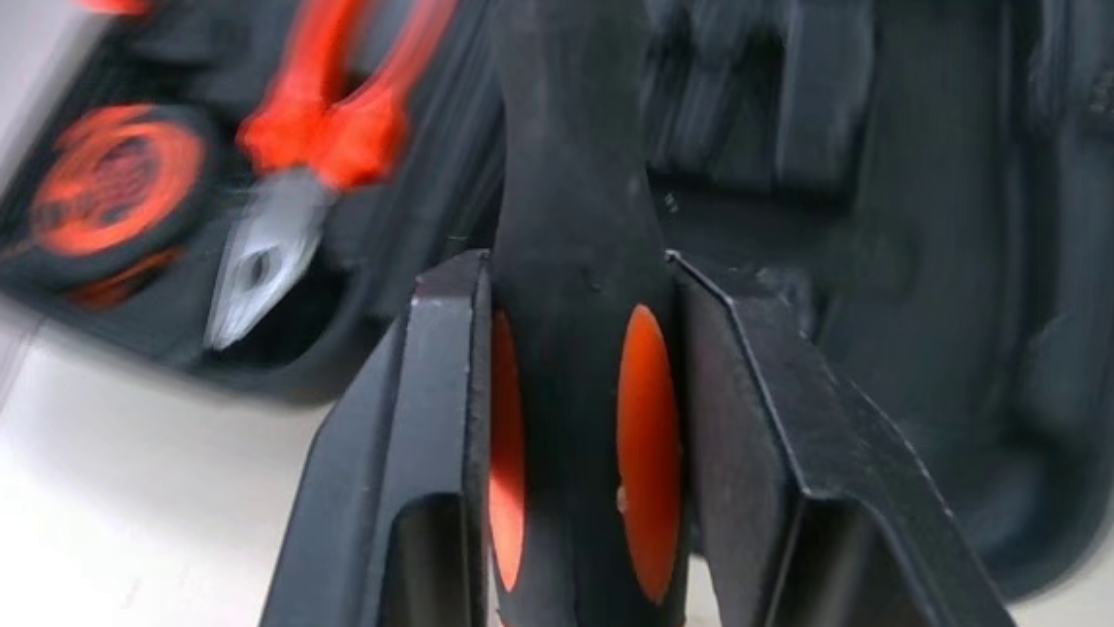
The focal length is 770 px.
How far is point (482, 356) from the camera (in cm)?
7.2
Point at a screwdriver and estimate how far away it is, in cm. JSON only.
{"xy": [587, 478], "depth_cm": 7.9}
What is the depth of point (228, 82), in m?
0.234
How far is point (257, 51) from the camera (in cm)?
23.6
